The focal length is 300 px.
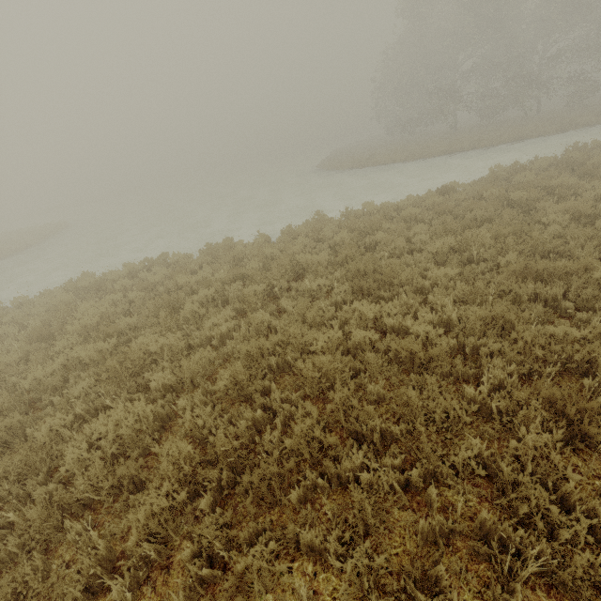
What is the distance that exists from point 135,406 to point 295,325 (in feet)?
9.05

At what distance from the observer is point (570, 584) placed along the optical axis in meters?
2.11

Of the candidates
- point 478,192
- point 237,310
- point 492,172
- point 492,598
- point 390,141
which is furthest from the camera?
point 390,141

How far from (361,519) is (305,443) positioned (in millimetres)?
950

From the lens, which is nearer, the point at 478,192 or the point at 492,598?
the point at 492,598

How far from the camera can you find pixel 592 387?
361 centimetres

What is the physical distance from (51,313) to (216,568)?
9273 mm

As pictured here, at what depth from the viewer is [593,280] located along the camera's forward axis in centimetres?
489

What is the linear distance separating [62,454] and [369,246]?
8141 mm

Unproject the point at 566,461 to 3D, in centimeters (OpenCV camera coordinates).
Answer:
(274, 166, 309)

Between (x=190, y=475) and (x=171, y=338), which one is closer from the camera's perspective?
(x=190, y=475)

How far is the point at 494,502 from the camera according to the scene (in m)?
2.63

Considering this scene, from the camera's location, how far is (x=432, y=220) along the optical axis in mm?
10133

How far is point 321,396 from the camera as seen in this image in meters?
4.33

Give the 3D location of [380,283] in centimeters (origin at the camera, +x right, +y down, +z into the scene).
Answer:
(170, -37, 636)

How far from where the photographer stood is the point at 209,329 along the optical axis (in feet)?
21.6

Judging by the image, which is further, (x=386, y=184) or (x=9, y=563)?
(x=386, y=184)

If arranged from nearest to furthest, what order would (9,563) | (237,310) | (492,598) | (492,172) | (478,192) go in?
(492,598)
(9,563)
(237,310)
(478,192)
(492,172)

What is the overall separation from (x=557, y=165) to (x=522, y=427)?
1388 cm

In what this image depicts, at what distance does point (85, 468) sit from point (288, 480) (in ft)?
8.81

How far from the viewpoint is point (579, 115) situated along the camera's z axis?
81.0 ft
